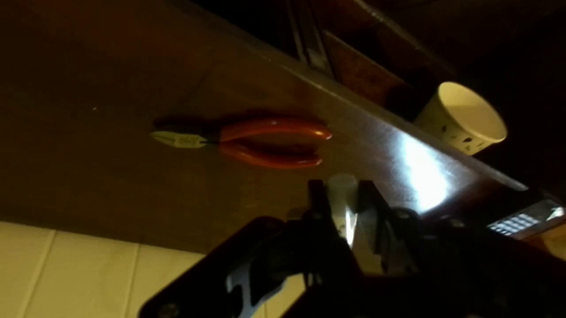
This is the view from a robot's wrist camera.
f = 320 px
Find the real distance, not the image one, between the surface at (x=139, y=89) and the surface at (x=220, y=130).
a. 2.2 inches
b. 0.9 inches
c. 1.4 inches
a

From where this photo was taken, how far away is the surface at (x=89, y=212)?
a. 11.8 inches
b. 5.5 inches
a

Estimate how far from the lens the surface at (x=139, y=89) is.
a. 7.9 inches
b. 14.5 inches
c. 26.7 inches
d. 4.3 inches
a

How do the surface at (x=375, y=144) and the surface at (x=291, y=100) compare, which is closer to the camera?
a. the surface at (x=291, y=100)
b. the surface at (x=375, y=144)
a

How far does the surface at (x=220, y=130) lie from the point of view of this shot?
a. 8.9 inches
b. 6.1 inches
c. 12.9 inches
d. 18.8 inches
a

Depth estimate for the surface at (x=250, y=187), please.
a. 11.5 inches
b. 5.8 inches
a

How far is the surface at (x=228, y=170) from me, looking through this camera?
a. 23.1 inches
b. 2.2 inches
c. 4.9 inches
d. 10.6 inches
d

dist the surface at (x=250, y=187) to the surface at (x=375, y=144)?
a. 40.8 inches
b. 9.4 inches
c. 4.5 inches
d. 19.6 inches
c

